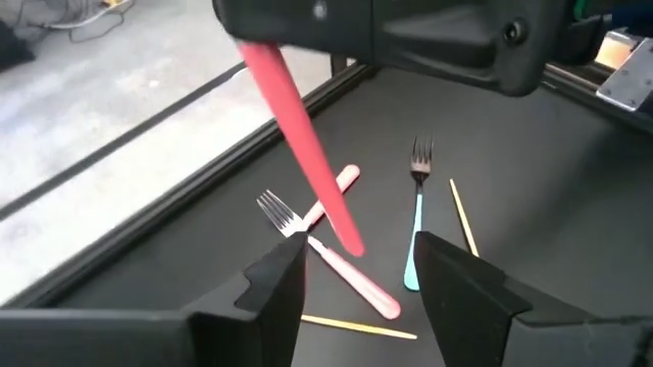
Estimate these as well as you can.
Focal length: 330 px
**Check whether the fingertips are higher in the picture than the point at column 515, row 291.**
yes

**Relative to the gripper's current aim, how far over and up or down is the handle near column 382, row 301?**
right 4.1 centimetres / down 16.1 centimetres

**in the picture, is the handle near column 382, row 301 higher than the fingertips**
no

